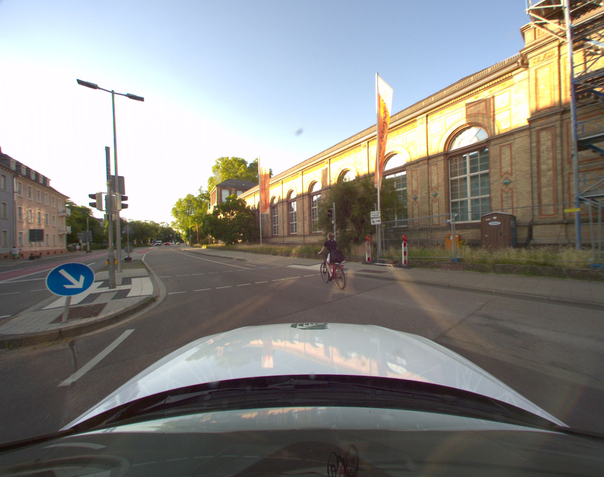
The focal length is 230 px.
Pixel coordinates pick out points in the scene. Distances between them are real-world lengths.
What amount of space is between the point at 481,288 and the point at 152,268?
15521mm

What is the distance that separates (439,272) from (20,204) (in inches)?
1967

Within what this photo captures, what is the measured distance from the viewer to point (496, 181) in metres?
12.2

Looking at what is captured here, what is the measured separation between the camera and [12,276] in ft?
40.3

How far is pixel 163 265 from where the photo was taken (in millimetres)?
15112

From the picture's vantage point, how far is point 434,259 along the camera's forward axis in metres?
9.85

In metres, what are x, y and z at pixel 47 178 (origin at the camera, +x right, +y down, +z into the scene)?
(-45.59, -10.21, 39.80)

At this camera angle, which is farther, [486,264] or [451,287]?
[486,264]

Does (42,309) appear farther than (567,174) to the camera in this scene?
No

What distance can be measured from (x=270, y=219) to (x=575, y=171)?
3030 centimetres

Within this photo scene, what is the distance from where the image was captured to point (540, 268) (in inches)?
282

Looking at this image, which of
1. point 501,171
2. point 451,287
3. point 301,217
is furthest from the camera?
point 301,217

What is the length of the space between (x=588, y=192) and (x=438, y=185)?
279 inches

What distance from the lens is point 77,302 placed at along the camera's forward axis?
5.79m

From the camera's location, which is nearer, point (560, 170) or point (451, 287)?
point (451, 287)

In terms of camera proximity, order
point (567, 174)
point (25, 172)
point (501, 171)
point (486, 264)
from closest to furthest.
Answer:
point (486, 264), point (567, 174), point (501, 171), point (25, 172)

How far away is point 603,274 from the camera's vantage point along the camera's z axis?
245 inches

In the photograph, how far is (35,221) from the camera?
34.6 m

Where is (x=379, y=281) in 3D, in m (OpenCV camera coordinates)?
(2.62, 1.56, 8.12)

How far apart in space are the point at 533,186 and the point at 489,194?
2.35 meters

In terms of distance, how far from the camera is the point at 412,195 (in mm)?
16064

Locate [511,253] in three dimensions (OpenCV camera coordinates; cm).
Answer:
(751, 59, 825)

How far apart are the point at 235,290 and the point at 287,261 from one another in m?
8.50
